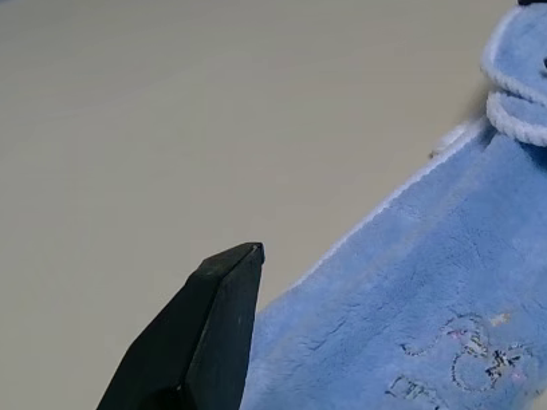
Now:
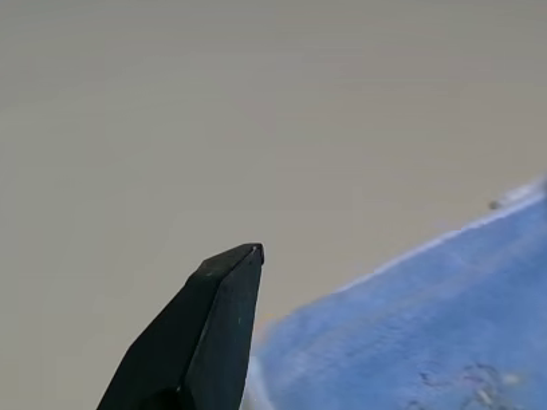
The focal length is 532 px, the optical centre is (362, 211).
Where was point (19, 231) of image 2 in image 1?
out of view
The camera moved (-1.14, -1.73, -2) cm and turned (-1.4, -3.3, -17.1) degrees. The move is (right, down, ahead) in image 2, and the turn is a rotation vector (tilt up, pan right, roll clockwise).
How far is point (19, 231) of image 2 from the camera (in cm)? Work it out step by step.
Same point in image 1: out of view, so can't triangulate
Depth ≈ 24.6 cm
